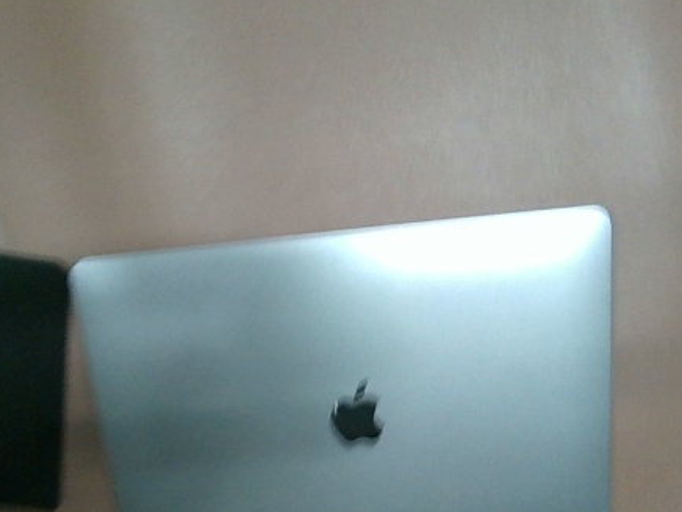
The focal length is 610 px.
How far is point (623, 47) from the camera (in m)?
0.319
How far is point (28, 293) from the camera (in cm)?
35.1
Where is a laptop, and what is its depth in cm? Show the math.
Position in the image: (393, 387)
Endpoints: (102, 426), (610, 373)
Size in the image = √((610 - 102)² + (426 - 373)²) = 511 px
True size ≈ 30.2 cm
Depth = focal length · true size / size in the image = 610 · 30.2 / 511 = 36.1 cm
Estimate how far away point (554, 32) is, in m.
0.318
